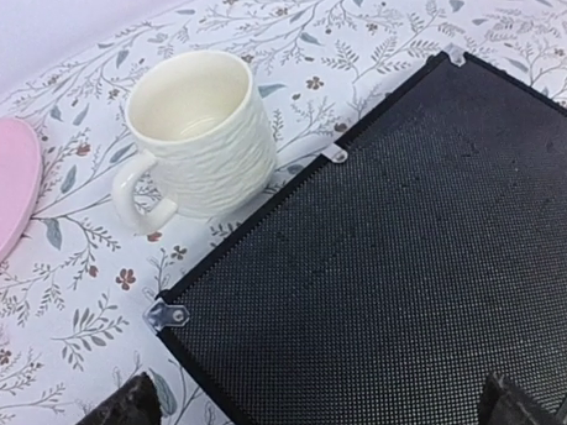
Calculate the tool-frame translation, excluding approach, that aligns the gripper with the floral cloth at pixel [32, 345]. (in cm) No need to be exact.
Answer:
22 cm left; 13 cm down
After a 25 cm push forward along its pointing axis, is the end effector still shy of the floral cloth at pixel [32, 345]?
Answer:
no
